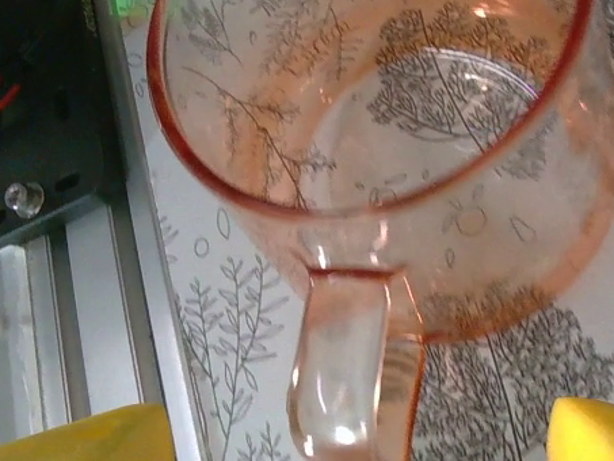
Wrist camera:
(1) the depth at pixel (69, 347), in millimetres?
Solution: 198 millimetres
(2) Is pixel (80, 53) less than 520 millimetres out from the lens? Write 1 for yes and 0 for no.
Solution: 1
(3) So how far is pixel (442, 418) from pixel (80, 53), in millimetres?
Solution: 193 millimetres
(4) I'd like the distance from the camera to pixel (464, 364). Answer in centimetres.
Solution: 14.5 centimetres
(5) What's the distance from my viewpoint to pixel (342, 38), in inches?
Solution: 7.4 inches
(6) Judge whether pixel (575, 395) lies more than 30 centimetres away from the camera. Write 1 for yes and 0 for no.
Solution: 0
